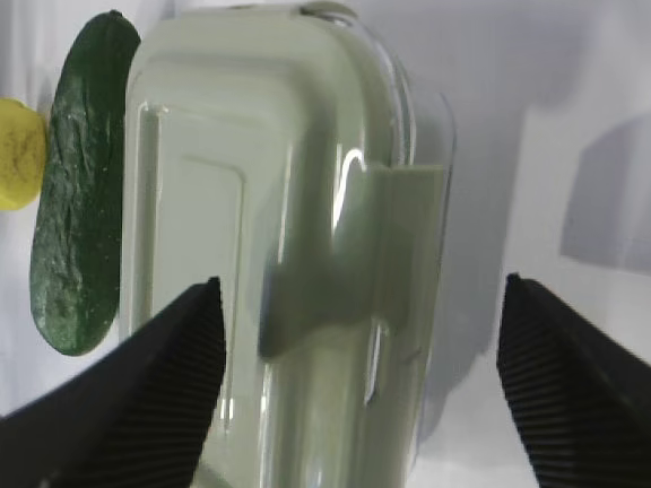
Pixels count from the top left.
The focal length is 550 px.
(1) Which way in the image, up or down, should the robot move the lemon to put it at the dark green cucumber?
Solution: down
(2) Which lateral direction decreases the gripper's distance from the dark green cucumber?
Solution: left
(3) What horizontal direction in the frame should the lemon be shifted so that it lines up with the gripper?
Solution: right
